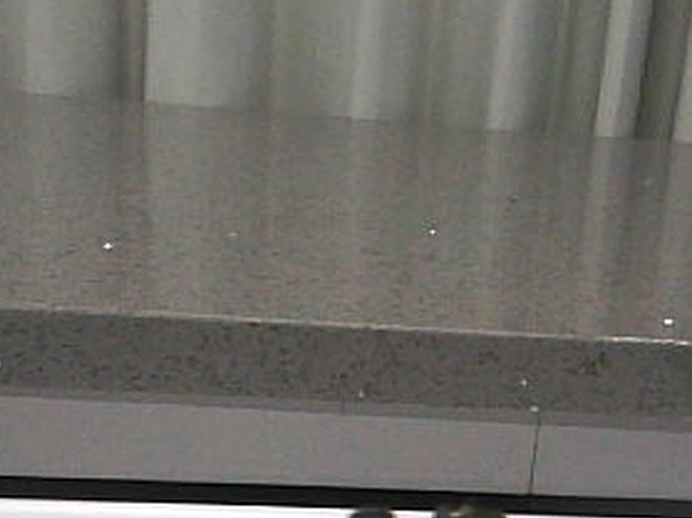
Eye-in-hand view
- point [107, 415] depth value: 58.4 centimetres
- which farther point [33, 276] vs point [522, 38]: Point [522, 38]
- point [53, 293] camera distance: 58.8 centimetres
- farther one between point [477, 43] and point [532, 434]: Point [477, 43]
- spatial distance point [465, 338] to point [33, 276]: 21.5 centimetres
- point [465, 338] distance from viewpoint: 56.8 centimetres
